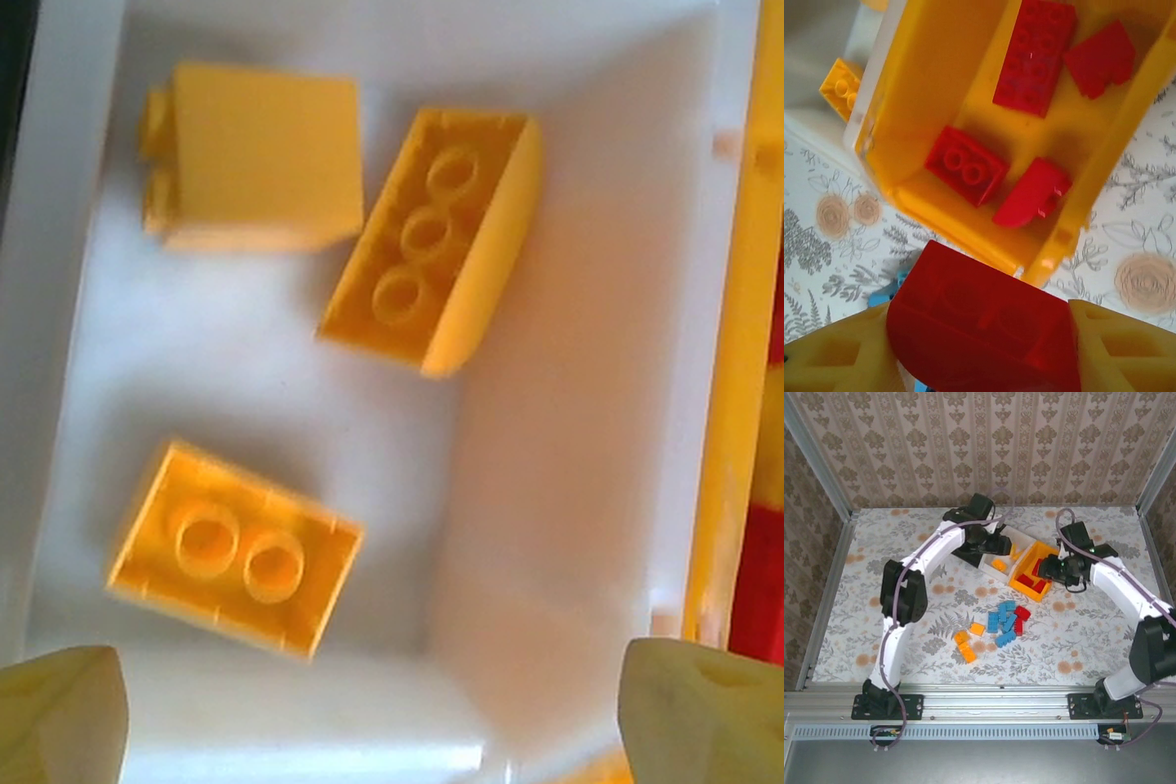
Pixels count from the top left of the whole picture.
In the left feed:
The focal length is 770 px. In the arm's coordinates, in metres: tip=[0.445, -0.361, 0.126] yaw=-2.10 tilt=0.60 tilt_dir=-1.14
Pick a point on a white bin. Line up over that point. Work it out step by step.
White bin: at (570, 414)
Going straight down, the gripper lands at: (241, 567)
Offset right in the picture ≈ 0.064 m
Offset up in the picture ≈ 0.032 m
Picture right, in the arm's axes = (cos(yaw), sin(yaw)) = (cos(-2.10), sin(-2.10)) = (-0.505, -0.863)
Picture up, in the arm's axes = (-sin(yaw), cos(yaw)) = (0.863, -0.505)
Move = offset right × picture right + offset up × picture up = 0.064 × (-0.505, -0.863) + 0.032 × (0.863, -0.505) = (-0.005, -0.071) m
New position = tip + move = (0.445, -0.361) + (-0.005, -0.071) = (0.440, -0.432) m
Length of the move = √((-0.005)² + (-0.071)²) = 0.071 m
Lined up to begin with (within 0.02 m)? 0.071 ≥ 0.02, so no
